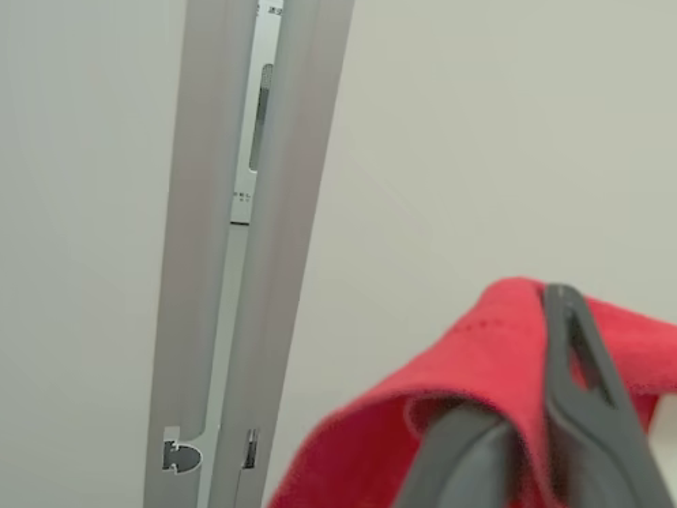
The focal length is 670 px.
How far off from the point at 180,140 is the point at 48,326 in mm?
136

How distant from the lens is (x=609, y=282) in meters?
0.493

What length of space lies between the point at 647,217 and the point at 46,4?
1.306 feet

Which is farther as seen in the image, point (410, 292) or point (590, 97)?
point (410, 292)

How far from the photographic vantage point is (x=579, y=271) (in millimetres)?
483

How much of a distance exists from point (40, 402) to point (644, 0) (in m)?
0.458

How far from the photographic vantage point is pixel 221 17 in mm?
381

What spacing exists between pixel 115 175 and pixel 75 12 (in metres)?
0.084

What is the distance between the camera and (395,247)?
1.486ft

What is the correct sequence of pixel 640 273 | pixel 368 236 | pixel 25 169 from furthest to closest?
pixel 640 273 → pixel 368 236 → pixel 25 169

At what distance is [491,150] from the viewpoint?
0.434 metres

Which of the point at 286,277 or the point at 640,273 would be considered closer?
the point at 286,277

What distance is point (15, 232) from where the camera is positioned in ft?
1.350

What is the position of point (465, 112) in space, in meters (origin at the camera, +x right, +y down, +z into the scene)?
(0.080, -0.091, 0.421)

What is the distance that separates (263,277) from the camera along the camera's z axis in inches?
17.53

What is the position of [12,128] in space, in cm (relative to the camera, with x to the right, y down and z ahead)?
(-16.1, -6.4, 38.9)

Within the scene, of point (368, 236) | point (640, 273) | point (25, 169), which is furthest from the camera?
point (640, 273)

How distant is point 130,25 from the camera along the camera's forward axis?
37.6cm

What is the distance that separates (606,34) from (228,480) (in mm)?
409

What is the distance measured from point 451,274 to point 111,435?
0.245 metres

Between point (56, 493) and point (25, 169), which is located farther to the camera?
point (56, 493)

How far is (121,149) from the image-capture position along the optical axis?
1.317ft

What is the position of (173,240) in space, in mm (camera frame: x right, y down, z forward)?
(-92, -8, 427)
